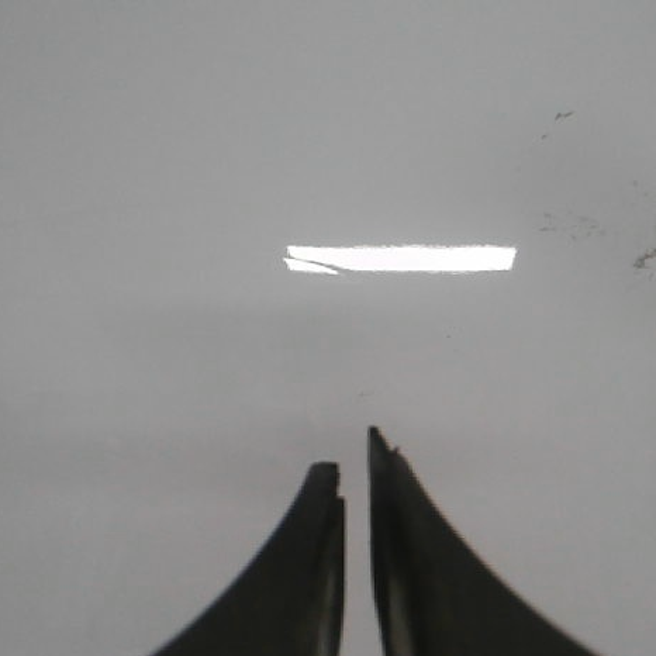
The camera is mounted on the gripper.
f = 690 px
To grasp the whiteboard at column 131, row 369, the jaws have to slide left.
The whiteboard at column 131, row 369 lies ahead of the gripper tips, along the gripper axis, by 238 millimetres.
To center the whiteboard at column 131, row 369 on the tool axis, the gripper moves 119 millimetres to the left and 83 millimetres down.
